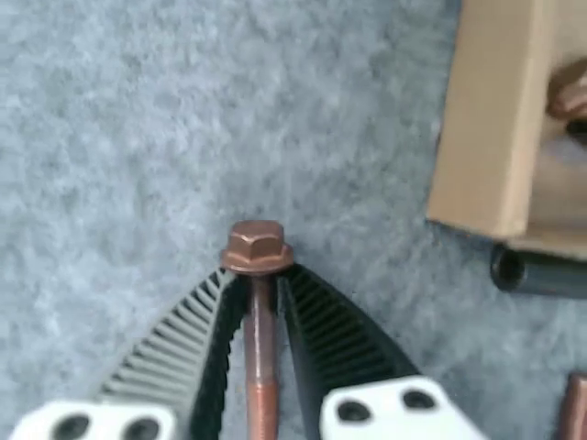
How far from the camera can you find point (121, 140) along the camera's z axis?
11.9 cm

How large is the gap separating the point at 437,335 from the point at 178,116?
10.2cm

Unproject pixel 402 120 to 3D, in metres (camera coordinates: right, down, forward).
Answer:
(0.032, -0.030, 0.122)

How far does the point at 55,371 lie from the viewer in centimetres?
12.4

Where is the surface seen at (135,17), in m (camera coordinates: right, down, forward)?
(-0.044, -0.057, 0.116)

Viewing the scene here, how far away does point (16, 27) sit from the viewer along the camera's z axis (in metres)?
0.115

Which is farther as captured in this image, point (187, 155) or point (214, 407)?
point (187, 155)

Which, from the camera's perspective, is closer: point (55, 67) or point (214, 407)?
point (214, 407)

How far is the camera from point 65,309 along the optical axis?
123 millimetres

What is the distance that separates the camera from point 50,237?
0.121 m

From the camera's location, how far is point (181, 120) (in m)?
0.119

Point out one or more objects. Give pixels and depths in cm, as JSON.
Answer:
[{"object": "bolt", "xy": [258, 248], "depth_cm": 10.7}]

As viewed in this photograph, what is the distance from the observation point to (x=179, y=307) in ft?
0.329

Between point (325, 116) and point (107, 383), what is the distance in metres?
0.087

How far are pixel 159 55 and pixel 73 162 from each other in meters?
0.039

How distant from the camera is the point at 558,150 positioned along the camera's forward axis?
4.84 inches

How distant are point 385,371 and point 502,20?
3.17 inches
